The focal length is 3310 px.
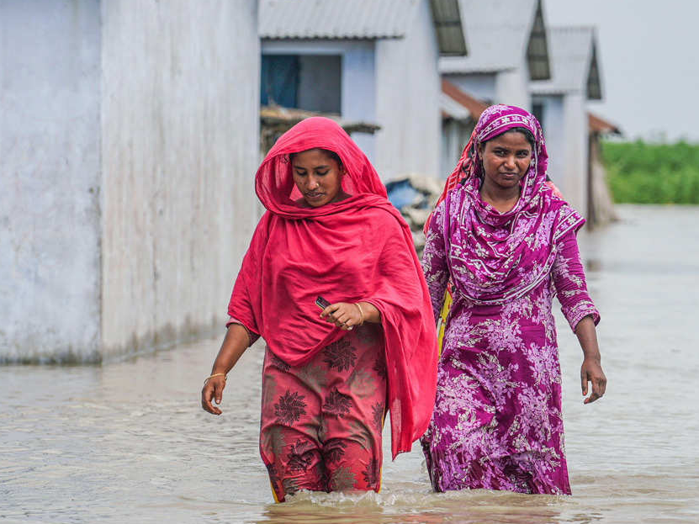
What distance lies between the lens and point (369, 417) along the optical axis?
12011mm

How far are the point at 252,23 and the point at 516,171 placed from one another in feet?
68.0

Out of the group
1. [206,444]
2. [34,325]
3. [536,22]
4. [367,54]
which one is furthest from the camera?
[536,22]

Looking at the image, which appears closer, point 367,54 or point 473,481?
point 473,481

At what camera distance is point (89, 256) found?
2333 centimetres

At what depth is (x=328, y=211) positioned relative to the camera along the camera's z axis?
39.0 feet

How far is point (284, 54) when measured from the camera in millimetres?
46760

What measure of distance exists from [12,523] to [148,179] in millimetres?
13598

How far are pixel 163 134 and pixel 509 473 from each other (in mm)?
13975

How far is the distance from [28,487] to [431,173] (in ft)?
138

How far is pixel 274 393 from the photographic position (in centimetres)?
1198

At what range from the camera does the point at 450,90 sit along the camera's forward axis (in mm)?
66399

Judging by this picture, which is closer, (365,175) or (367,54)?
(365,175)

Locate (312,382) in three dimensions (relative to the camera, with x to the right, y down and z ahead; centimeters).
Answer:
(-13, 44, 1197)

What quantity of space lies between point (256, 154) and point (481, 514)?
68.3 ft

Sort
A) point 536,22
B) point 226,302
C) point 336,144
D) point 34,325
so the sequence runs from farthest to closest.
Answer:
point 536,22 > point 226,302 > point 34,325 > point 336,144

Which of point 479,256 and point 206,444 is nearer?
point 479,256

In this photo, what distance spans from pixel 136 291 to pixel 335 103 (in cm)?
2309

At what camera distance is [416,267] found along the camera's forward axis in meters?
12.2

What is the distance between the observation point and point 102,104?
23.2 m

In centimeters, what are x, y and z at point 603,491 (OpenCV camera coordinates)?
(107, 96, 1388)

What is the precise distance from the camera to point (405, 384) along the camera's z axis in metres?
12.1

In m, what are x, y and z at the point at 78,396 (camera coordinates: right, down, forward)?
(-1.62, 0.81, 19.88)
